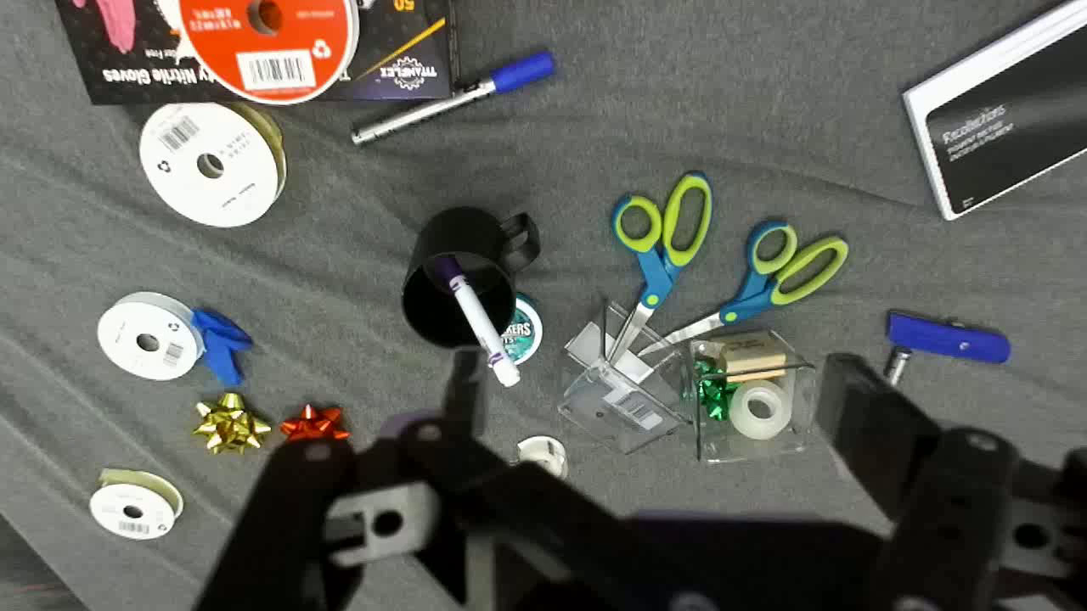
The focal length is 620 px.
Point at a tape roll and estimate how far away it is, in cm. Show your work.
Pixel: (760, 429)
Endpoints: (732, 399), (789, 422)
Span in pixels = sqrt((789 - 732)**2 + (422 - 399)**2) = 61 px
Real span ~ 5.6 cm
Depth = focal length * real span / span in pixels = 620 * 5.6 / 61 = 56.9 cm
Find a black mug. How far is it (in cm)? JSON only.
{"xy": [492, 247], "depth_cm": 48.4}
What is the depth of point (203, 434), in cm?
63.0
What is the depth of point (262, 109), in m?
0.482
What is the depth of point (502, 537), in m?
0.090
